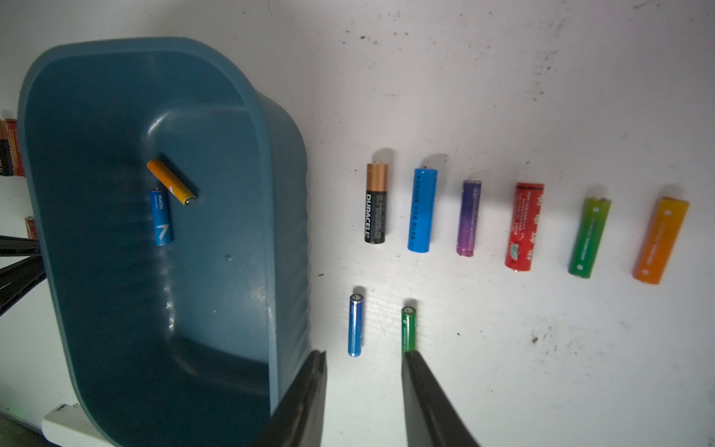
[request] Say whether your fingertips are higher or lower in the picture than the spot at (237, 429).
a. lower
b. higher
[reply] b. higher
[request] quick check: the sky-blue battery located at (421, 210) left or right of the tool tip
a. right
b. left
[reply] a. right
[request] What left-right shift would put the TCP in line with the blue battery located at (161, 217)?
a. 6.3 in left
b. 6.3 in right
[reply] a. 6.3 in left
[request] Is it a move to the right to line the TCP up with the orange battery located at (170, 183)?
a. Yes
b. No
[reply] b. No
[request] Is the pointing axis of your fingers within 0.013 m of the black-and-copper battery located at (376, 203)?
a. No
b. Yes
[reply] a. No
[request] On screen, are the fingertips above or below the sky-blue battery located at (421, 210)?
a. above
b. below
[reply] b. below
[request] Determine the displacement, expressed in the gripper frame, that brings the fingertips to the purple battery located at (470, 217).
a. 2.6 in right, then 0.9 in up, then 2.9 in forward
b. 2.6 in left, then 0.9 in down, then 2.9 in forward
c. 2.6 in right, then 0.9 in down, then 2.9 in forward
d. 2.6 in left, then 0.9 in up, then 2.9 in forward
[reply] a. 2.6 in right, then 0.9 in up, then 2.9 in forward
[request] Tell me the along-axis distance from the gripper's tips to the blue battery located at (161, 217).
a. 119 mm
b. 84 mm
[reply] a. 119 mm
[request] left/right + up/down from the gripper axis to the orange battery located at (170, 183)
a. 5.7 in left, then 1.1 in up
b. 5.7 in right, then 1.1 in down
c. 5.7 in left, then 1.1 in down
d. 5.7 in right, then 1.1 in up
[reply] a. 5.7 in left, then 1.1 in up
